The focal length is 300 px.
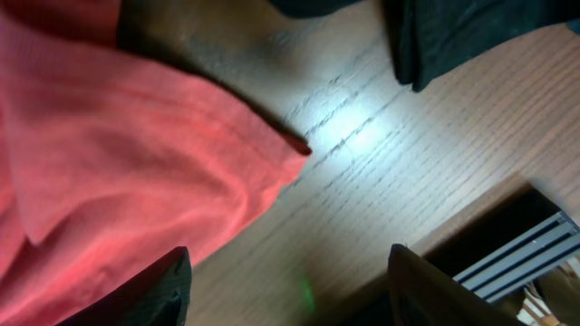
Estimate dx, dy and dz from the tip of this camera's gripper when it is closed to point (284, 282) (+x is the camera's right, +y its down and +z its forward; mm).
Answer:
(-2, 51, 112)

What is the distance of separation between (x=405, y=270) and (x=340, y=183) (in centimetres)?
8.1

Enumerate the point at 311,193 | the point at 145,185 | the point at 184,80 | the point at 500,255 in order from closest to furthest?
the point at 184,80
the point at 145,185
the point at 311,193
the point at 500,255

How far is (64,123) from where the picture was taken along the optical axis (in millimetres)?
119

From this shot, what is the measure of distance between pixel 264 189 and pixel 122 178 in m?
0.067

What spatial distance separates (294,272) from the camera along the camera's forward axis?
0.661 ft

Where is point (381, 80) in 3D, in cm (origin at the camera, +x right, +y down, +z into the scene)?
(4.2, -3.6, 13.0)

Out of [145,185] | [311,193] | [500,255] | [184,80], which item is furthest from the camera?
[500,255]

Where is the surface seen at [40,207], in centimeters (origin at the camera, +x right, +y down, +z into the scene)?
(-11.7, 2.2, 13.8)

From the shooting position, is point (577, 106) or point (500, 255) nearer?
point (577, 106)

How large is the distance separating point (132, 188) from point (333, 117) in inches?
3.97

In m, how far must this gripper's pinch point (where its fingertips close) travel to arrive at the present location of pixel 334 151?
0.071

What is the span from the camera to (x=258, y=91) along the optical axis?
126 millimetres

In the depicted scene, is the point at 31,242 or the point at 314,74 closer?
the point at 314,74

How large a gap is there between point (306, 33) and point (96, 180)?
11.4 centimetres

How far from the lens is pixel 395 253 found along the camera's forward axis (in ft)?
0.294

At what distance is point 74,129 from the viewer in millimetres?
121

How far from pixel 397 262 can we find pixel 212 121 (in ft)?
0.301

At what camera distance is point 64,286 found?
0.171m

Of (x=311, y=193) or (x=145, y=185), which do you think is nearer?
(x=145, y=185)

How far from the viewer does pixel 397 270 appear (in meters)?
0.087

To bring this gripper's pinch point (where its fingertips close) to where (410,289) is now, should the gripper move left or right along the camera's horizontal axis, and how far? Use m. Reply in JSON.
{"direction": "right", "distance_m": 0.033}

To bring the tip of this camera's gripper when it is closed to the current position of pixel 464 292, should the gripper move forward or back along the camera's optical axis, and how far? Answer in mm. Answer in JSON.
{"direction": "back", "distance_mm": 31}

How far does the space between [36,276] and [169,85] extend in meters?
0.134

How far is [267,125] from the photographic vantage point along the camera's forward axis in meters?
0.134

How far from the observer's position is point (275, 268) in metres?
0.196

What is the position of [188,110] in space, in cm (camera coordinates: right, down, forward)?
(-4.3, -2.2, 12.6)
